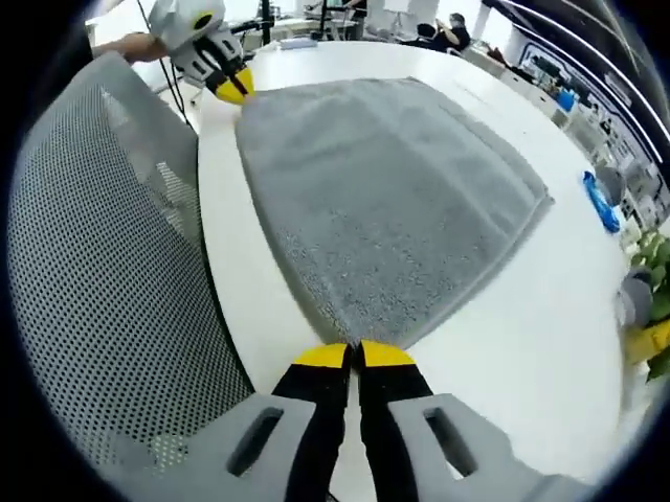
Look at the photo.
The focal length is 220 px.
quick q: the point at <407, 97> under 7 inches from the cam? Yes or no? no
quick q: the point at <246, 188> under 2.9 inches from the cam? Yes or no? no
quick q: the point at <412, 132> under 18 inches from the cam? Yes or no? yes
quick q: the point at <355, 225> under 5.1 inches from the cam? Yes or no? no
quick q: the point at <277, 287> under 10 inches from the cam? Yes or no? yes
